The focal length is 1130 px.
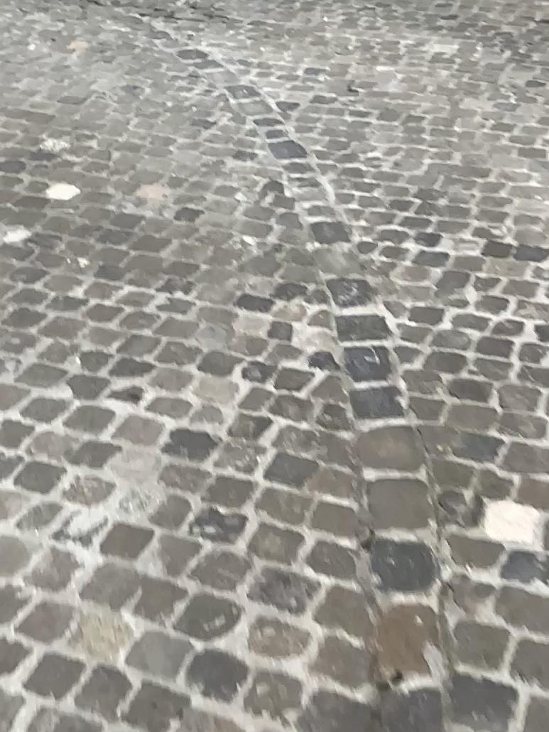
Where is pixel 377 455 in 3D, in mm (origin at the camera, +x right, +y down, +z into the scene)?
(208, 180, 2316)

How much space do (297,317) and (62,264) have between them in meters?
0.69

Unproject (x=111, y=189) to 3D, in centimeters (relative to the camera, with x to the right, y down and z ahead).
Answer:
(-50, -54, 346)

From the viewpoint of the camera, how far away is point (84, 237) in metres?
3.18

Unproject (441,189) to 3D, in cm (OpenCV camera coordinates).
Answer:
(51, -54, 346)

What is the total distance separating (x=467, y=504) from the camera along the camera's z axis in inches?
85.7

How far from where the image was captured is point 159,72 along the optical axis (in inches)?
174

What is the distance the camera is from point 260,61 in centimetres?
456

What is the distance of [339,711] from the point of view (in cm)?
177

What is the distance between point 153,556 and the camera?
6.76 ft

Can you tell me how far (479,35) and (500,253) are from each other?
2164 mm

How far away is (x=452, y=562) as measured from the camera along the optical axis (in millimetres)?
2045

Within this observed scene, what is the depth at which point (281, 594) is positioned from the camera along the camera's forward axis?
1982 mm

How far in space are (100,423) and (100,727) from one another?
31.4 inches

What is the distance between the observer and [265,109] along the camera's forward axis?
408cm
